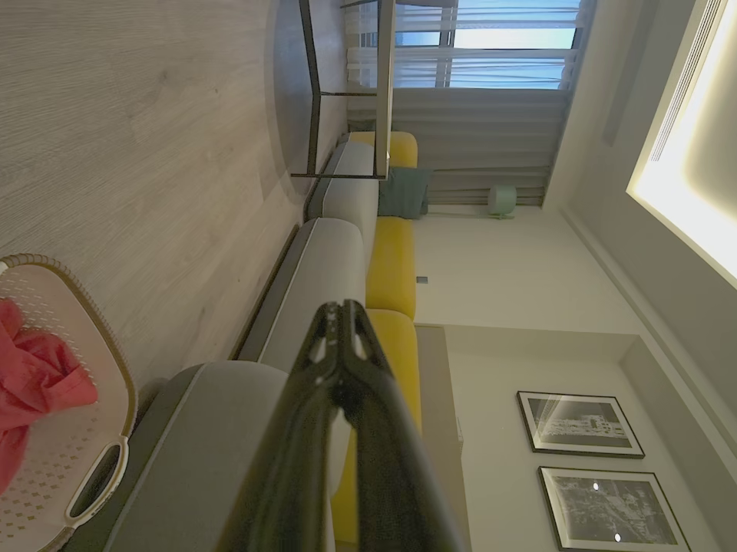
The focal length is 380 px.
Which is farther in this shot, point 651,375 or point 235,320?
point 651,375

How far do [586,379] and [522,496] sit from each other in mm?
1096

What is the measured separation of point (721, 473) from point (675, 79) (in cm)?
257.8

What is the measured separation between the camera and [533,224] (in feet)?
13.354

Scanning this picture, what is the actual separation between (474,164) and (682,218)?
1888mm

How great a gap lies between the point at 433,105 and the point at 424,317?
224.1cm

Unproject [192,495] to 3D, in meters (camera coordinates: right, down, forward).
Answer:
(-0.267, 0.334, 0.555)

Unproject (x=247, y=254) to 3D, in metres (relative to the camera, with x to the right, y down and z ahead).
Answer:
(-0.416, -0.074, 1.263)

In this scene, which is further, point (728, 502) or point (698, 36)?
point (698, 36)

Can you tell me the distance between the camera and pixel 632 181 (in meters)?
3.093

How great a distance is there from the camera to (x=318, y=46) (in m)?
2.192

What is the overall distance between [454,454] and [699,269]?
217.1 cm

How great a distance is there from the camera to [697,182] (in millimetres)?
2661

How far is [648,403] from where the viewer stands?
2600 mm

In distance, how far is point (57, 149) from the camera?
508 mm

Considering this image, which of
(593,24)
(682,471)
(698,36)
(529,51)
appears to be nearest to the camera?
(682,471)

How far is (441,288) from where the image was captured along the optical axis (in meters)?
3.103

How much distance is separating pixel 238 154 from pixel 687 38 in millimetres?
3233

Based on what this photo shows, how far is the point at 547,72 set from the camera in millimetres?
3595

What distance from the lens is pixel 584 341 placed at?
9.238ft

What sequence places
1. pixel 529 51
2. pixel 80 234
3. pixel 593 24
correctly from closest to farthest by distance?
pixel 80 234 < pixel 593 24 < pixel 529 51

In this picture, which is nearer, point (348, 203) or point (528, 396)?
point (348, 203)

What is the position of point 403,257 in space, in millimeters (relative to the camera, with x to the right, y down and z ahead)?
(244, -133, 2687)
